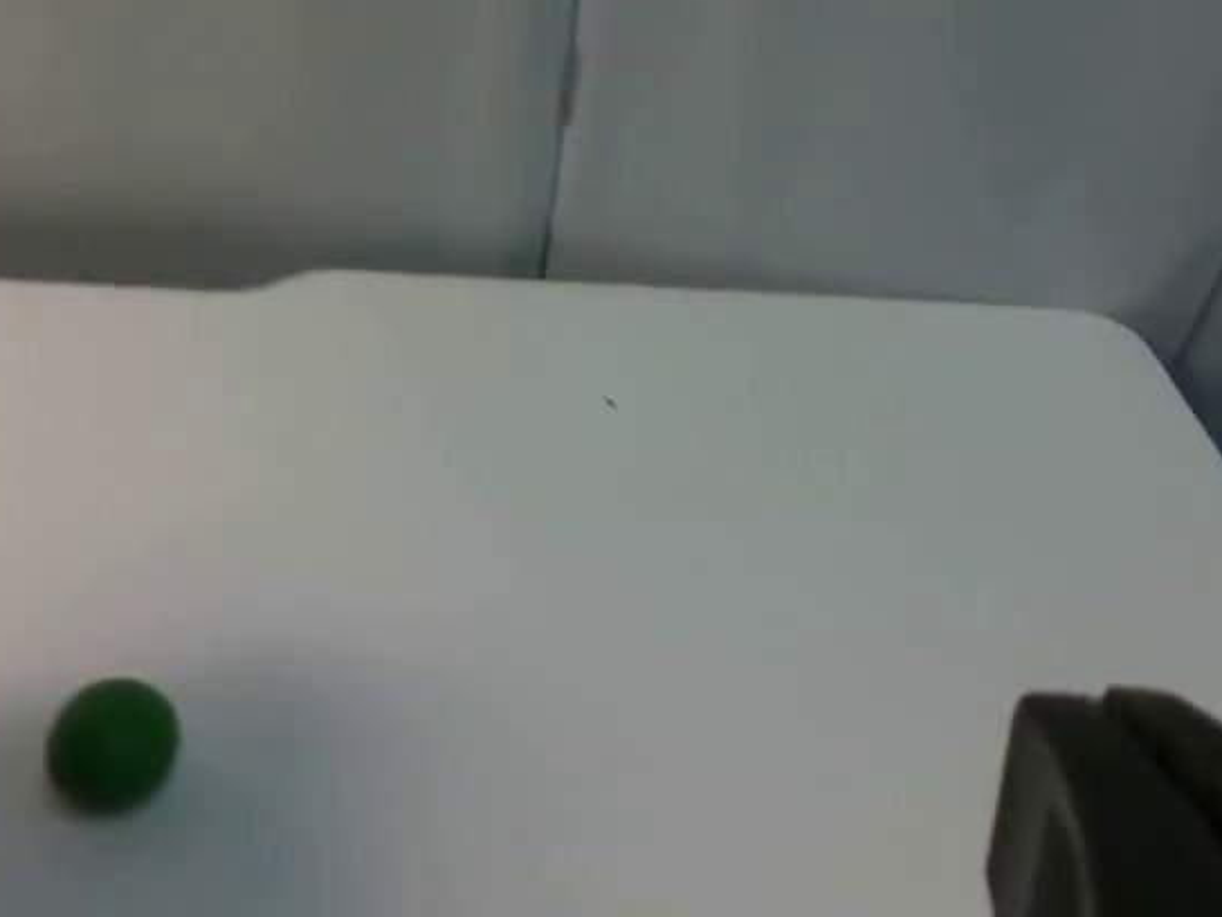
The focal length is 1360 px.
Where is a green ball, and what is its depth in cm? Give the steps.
Location: (115, 738)
Edges: (113, 679), (113, 812)
Size in the image = 812 - 679 = 133 px
Actual size: about 4.4 cm
Depth = focal length * actual size / size in the image = 1360 * 4.4 / 133 = 45.0 cm
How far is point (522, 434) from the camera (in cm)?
66.8
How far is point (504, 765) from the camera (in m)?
0.509
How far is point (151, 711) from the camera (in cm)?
46.8
